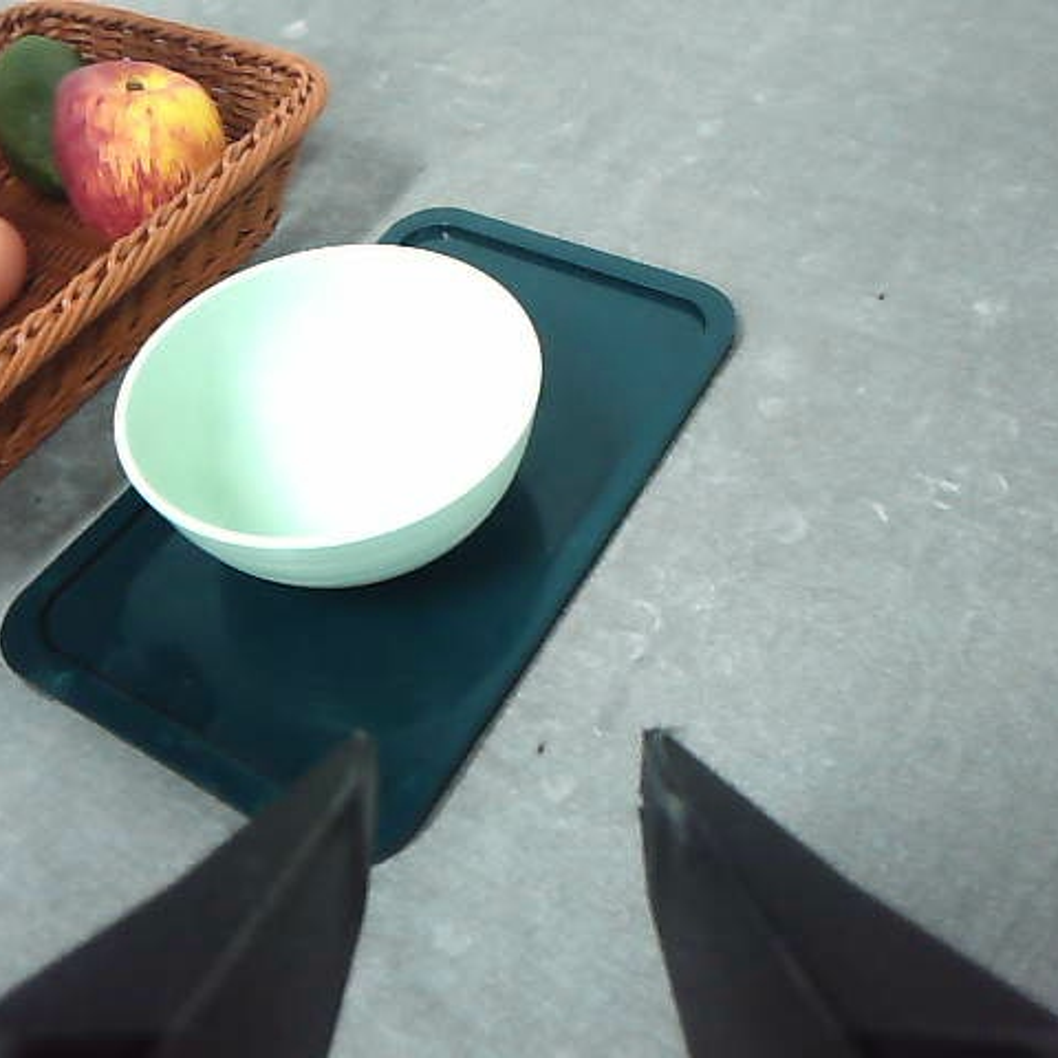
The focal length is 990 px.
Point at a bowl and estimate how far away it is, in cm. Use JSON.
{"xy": [325, 417], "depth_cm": 36.7}
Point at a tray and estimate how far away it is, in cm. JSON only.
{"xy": [228, 673], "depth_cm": 32.1}
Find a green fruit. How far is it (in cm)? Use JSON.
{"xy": [27, 71], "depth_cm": 44.0}
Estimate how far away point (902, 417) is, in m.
0.37
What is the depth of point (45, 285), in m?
0.44
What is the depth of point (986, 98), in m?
0.48
